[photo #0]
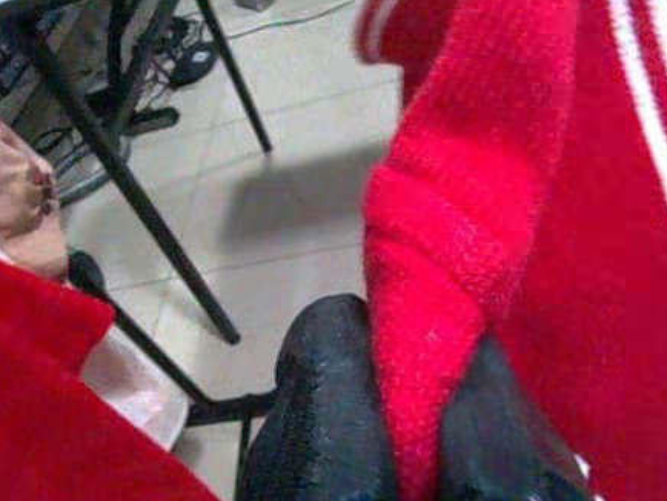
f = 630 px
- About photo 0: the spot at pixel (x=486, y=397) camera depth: 6.3 cm
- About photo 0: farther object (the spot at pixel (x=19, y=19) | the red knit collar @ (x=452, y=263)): the spot at pixel (x=19, y=19)
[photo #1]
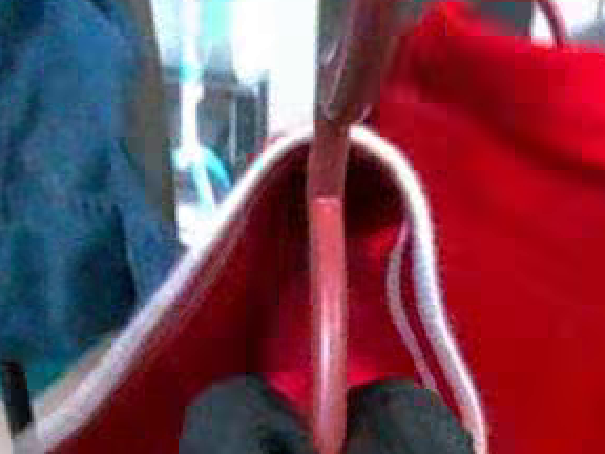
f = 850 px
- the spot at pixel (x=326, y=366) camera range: 9.2 cm
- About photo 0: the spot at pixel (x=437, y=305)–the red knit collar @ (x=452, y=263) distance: 0.6 cm
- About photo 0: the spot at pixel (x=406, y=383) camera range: 6.4 cm
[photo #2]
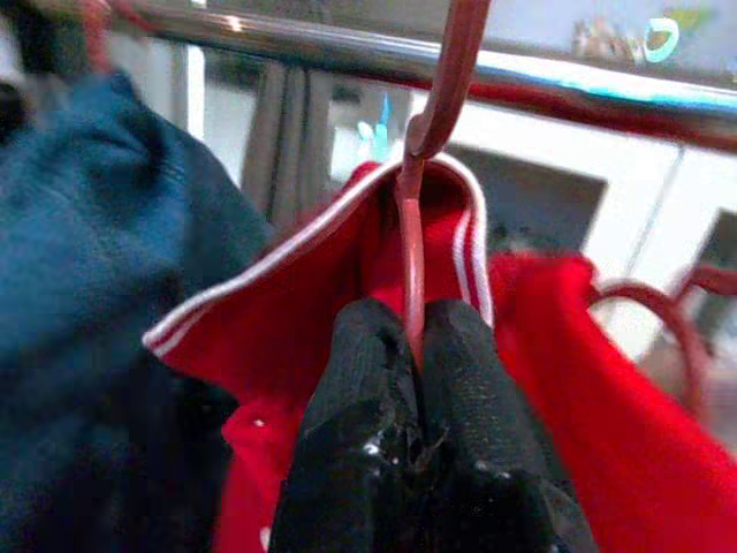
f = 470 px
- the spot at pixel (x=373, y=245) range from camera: 12.3 cm
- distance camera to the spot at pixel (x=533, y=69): 13.5 cm
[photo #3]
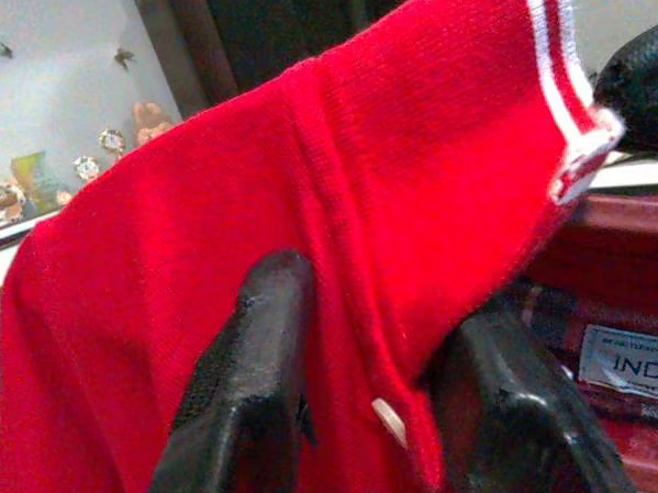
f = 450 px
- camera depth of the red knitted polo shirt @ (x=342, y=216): 8.7 cm
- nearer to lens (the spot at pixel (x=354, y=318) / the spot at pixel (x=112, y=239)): the spot at pixel (x=354, y=318)
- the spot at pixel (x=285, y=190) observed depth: 10.0 cm
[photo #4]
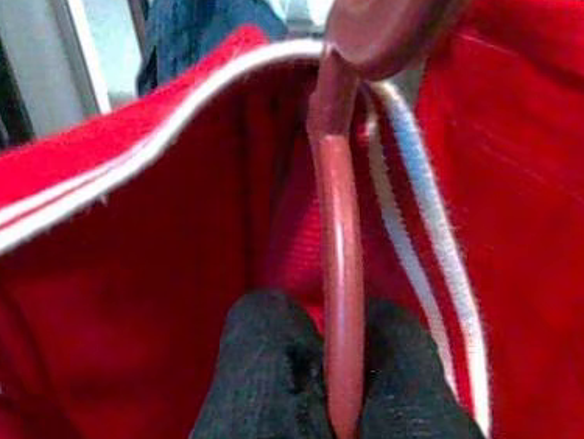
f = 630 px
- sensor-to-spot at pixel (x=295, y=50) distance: 8.5 cm
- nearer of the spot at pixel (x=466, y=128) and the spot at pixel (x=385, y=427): the spot at pixel (x=385, y=427)
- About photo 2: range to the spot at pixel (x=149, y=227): 20.1 cm
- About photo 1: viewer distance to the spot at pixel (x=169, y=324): 11.4 cm
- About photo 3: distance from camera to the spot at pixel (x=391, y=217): 8.5 cm
